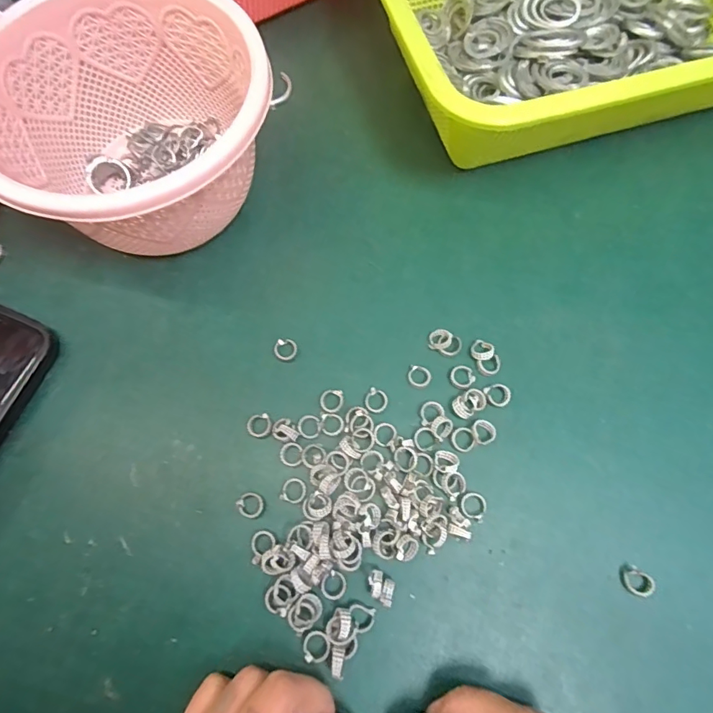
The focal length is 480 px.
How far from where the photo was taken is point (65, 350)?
26.9 centimetres

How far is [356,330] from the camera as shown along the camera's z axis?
277mm

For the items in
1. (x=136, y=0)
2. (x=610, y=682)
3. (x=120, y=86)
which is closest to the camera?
(x=610, y=682)

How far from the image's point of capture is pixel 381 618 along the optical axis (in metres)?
0.227

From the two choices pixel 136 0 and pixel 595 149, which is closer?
pixel 136 0

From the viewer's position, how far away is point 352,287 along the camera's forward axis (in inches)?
11.25

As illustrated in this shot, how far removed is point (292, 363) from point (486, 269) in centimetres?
12.9

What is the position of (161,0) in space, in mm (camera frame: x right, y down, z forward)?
(-108, -196, 252)

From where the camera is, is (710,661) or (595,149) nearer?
(710,661)

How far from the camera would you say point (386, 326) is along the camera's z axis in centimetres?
27.7

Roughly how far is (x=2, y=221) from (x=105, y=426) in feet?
0.519

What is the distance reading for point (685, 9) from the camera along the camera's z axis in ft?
1.099

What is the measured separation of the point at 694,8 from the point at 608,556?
371 millimetres

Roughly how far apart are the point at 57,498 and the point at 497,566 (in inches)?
8.86

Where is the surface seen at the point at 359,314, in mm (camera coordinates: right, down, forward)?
(1, -25, 280)

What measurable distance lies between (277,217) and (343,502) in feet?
0.582

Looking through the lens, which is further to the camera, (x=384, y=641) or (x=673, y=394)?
(x=673, y=394)

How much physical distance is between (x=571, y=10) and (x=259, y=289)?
289mm

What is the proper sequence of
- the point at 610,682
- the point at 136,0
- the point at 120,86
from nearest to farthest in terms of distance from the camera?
the point at 610,682
the point at 136,0
the point at 120,86

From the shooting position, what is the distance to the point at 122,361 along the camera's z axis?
10.50 inches

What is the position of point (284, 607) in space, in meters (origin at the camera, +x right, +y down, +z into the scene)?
(-0.034, 0.117, 0.225)

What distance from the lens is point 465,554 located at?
0.238m

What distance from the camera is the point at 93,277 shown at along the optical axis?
11.15 inches
